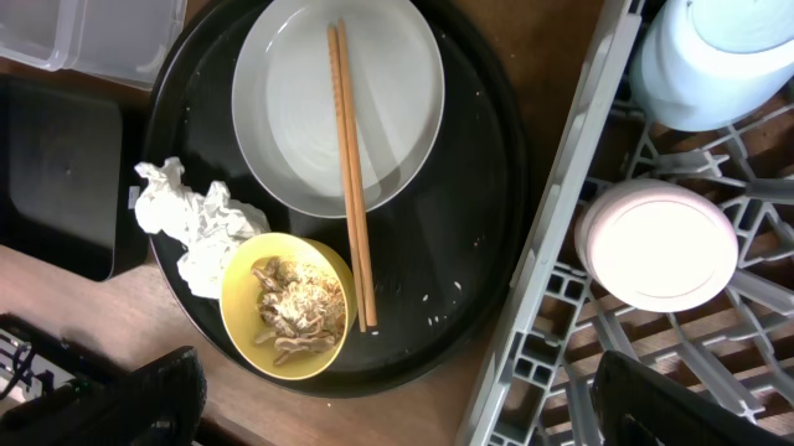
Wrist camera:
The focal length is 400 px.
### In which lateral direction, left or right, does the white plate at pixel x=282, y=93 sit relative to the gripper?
Left

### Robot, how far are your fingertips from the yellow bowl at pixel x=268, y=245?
0.262m

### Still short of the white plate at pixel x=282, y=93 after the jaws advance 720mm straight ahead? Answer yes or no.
No

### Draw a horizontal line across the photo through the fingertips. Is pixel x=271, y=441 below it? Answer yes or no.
Yes

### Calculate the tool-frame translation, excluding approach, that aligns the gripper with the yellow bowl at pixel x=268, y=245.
0.105m left, 0.086m down

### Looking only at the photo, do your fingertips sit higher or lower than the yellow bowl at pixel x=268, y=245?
Lower

